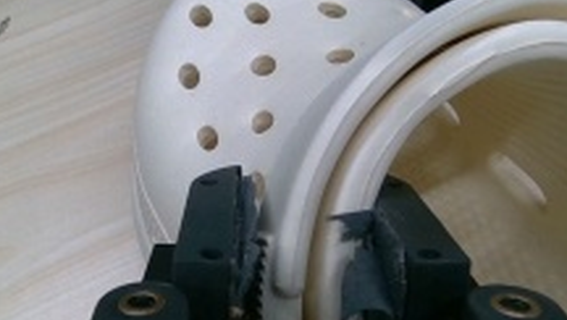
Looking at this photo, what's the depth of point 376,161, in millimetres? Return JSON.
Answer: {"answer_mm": 86}
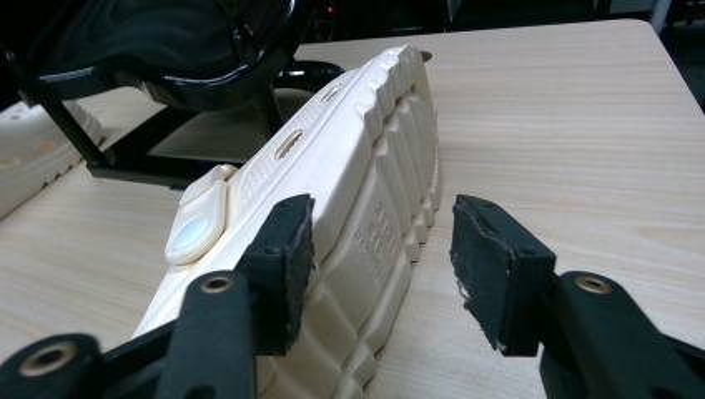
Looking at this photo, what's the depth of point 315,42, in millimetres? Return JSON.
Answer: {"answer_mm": 1883}
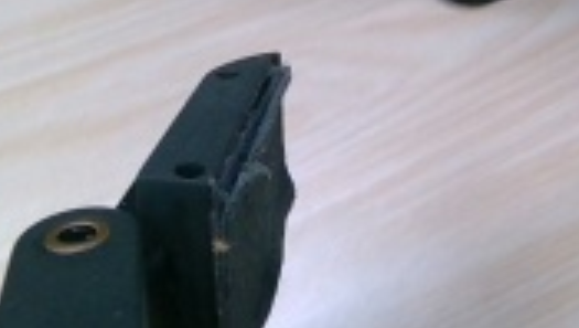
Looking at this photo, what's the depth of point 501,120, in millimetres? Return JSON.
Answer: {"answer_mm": 210}
